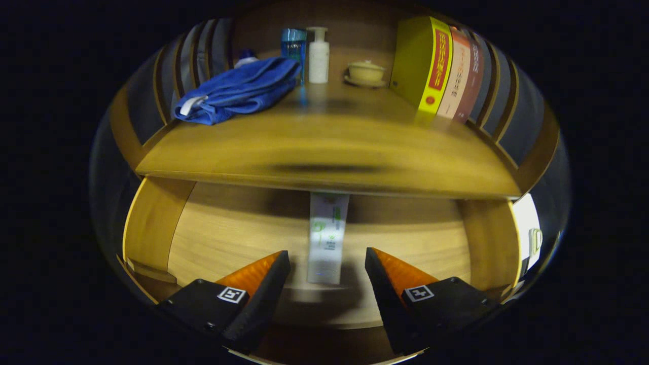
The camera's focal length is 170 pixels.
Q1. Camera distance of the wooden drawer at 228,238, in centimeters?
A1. 19.9 cm

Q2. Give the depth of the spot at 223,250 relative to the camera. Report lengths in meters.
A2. 0.187 m

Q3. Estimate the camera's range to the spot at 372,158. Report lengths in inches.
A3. 4.9 in

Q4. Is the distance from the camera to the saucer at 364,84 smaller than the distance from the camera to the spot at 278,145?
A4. no

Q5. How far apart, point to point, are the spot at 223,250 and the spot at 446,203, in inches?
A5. 14.9 in

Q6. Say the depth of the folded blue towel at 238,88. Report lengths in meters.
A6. 0.143 m

